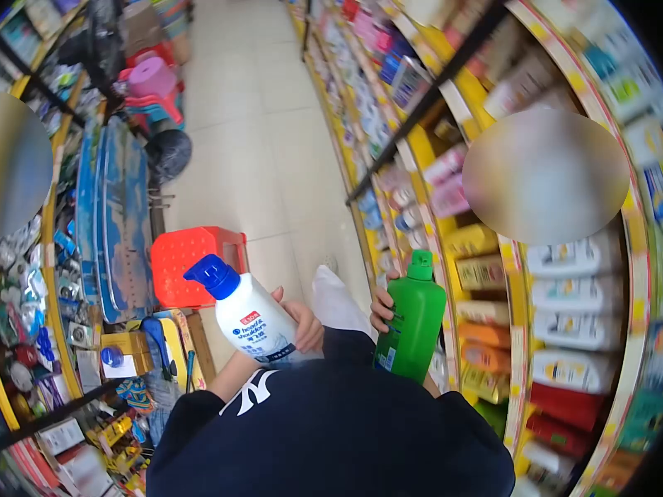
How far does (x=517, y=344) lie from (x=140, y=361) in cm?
117.5

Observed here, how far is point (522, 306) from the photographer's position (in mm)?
378

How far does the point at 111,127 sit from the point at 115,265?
56.4 centimetres

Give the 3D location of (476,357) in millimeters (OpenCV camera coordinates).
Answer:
(396, 285, 553)

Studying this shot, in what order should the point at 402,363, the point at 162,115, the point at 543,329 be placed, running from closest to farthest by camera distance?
the point at 402,363
the point at 543,329
the point at 162,115

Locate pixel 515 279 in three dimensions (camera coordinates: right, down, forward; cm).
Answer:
(35.5, 5.5, 39.1)

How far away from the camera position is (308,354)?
31.2 centimetres

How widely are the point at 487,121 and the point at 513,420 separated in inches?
25.64

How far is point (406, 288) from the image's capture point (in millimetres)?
319

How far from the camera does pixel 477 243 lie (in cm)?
51.6

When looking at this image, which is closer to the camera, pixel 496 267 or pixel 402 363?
pixel 402 363

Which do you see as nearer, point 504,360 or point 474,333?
point 504,360

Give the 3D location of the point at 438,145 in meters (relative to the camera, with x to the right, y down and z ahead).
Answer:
(0.340, -0.322, 0.703)

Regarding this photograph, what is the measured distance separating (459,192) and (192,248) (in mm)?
866

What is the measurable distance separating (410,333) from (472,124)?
0.42 metres

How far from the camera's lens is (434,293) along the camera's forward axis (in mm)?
304

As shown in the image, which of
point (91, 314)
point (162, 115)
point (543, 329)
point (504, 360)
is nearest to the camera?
point (543, 329)

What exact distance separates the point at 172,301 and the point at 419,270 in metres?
0.85

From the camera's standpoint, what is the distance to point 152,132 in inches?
45.78

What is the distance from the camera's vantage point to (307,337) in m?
0.30

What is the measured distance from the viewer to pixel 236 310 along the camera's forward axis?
24.1 centimetres

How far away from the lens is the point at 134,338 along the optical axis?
0.70m

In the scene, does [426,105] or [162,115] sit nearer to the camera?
[426,105]
